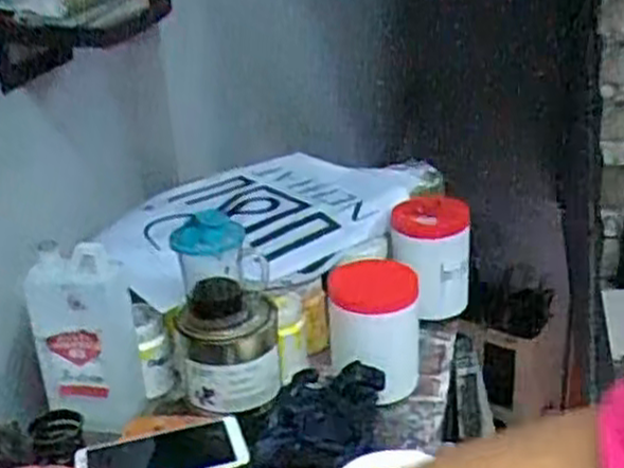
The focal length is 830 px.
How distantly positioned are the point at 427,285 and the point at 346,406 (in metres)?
0.287

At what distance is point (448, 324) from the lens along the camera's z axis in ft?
3.663

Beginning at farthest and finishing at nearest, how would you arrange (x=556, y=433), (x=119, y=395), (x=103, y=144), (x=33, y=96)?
1. (x=103, y=144)
2. (x=33, y=96)
3. (x=119, y=395)
4. (x=556, y=433)

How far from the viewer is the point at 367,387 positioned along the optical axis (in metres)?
0.898

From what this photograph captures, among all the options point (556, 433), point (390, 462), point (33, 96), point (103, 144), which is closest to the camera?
point (556, 433)

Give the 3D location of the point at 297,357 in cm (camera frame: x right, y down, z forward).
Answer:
(-1.8, 14.8, 99.5)

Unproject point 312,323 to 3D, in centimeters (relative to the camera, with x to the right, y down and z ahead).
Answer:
(0.0, 11.5, 106.1)

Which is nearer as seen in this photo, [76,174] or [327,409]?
[327,409]

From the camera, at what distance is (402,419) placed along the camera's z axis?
93.2 cm

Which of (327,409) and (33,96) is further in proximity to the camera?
(33,96)

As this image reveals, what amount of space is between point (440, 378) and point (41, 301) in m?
0.468

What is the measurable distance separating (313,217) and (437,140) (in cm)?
19.4

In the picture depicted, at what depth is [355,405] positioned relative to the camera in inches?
35.13

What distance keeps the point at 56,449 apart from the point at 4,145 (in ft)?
1.512

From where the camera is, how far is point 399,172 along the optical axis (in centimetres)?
119.3

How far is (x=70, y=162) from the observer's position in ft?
3.755

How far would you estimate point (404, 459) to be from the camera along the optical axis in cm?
82.9

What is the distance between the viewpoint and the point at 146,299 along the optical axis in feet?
3.136

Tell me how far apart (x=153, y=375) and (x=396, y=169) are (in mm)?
459

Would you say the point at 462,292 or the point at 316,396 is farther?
the point at 462,292

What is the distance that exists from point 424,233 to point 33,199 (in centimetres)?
55.5

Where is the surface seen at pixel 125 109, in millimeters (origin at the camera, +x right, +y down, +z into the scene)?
(-260, -173, 1152)

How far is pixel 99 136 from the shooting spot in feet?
3.691
